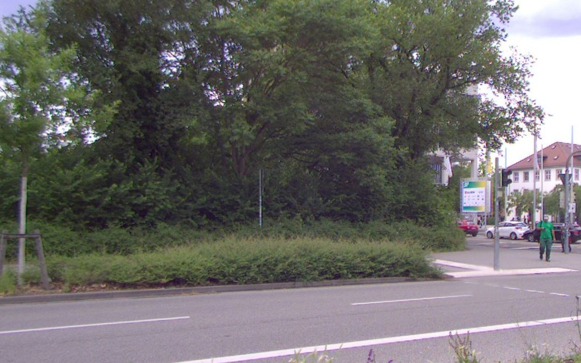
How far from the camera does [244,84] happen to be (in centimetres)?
2047

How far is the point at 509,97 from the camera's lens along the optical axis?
29197mm

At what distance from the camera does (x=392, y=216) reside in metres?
24.7

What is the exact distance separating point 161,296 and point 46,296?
2.18 metres

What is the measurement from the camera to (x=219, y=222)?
20508 millimetres

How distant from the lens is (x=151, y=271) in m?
12.0

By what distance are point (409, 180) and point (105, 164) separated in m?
13.3

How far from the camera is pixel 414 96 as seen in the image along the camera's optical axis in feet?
100

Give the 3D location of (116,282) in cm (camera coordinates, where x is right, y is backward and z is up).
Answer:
(-361, -1176, -204)

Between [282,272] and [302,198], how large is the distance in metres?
8.60

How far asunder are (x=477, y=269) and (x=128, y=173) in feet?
40.4

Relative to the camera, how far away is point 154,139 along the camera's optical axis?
21221 mm

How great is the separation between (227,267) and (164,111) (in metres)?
8.30

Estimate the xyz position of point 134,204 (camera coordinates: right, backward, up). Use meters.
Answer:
(-5.26, -19.28, -0.78)

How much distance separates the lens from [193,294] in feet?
35.7

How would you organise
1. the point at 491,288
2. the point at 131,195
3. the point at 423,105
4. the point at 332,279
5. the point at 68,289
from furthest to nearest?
the point at 423,105 > the point at 131,195 > the point at 332,279 > the point at 491,288 > the point at 68,289

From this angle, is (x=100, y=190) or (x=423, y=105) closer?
(x=100, y=190)

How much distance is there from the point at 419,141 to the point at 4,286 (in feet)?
78.1

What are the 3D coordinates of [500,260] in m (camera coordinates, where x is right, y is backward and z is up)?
(7.35, -18.53, -2.65)

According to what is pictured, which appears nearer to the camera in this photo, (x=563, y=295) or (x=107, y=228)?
(x=563, y=295)

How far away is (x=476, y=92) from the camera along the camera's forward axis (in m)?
33.6

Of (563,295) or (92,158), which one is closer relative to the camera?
(563,295)

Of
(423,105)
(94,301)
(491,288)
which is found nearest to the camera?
(94,301)
